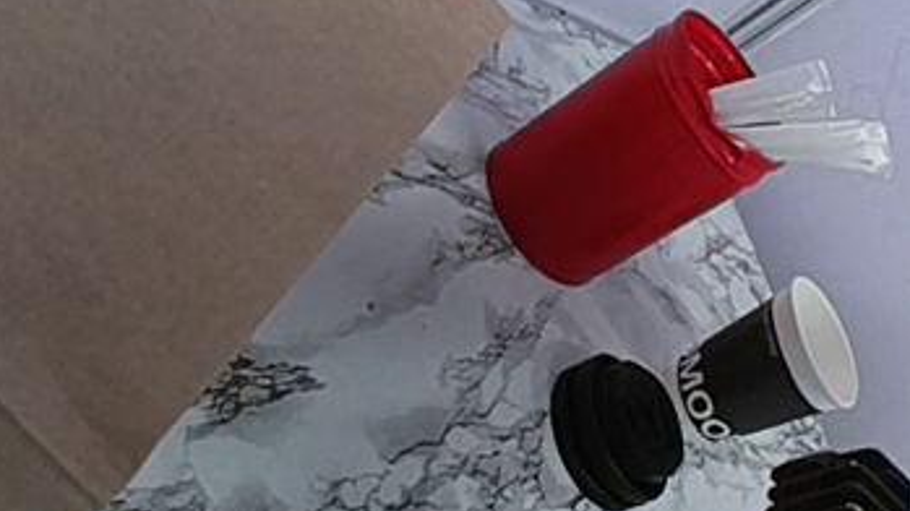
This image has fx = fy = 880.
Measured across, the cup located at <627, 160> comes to 9.4 cm.
